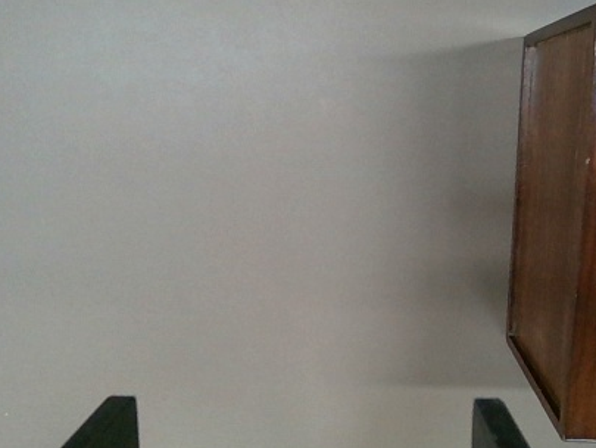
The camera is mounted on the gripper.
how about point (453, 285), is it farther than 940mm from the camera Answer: No.
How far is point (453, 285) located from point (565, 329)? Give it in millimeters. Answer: 206mm.
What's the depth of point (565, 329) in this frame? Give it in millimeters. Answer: 449mm.
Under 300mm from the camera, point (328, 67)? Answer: No.
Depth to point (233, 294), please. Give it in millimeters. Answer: 689mm.
